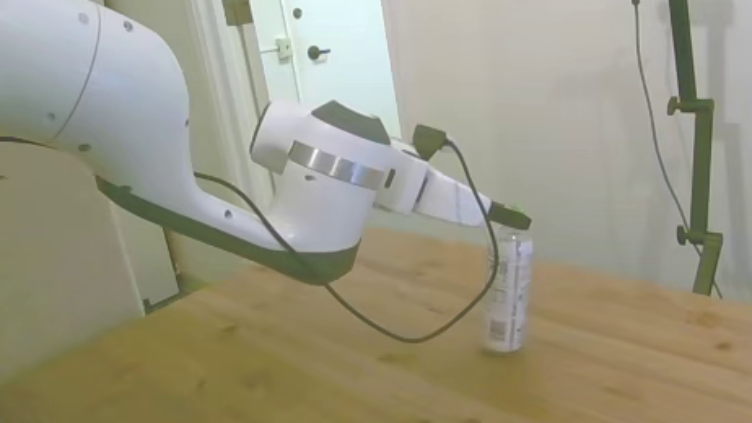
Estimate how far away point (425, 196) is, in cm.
69.6
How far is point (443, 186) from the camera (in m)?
0.692
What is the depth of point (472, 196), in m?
0.700
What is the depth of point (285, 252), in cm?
59.9
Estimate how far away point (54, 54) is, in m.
0.427
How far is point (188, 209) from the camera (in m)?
0.530
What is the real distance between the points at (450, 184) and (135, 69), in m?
0.338
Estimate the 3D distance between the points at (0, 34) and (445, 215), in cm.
42.7
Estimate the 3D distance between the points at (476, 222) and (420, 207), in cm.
6.3
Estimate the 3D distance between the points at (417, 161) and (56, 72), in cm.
35.5
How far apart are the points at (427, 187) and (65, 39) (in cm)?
37.3
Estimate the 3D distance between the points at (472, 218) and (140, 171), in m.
0.342
